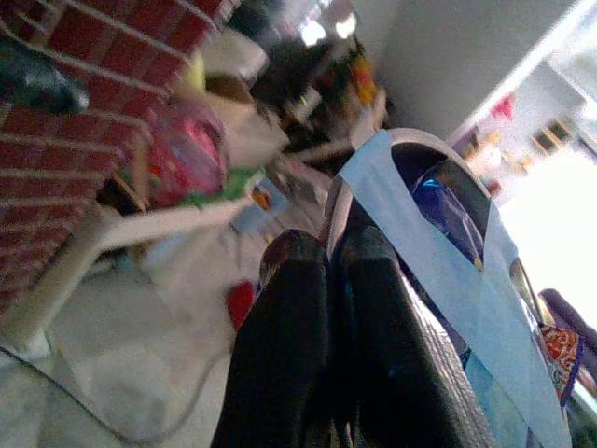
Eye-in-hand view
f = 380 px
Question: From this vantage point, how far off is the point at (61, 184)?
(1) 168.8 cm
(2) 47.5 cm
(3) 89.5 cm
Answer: 2

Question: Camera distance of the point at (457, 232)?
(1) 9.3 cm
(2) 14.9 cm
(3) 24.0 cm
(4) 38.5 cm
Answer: 2

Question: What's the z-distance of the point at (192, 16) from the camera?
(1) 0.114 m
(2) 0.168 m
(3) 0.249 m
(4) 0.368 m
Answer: 4

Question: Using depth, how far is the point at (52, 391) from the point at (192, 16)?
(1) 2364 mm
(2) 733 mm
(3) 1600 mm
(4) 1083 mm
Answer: 2

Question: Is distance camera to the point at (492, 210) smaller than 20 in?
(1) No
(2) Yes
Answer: 2

